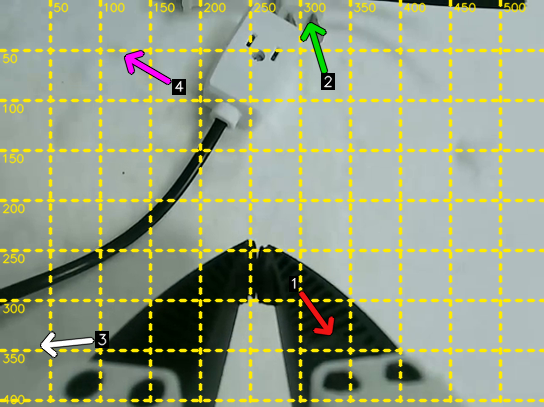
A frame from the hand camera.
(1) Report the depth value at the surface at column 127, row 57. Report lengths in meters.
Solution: 0.167
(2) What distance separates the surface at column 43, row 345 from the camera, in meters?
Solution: 0.134
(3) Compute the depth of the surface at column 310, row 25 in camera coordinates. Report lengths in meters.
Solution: 0.188
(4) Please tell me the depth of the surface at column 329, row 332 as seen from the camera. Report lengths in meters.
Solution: 0.090
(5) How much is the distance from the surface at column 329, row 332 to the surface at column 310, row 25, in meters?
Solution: 0.152
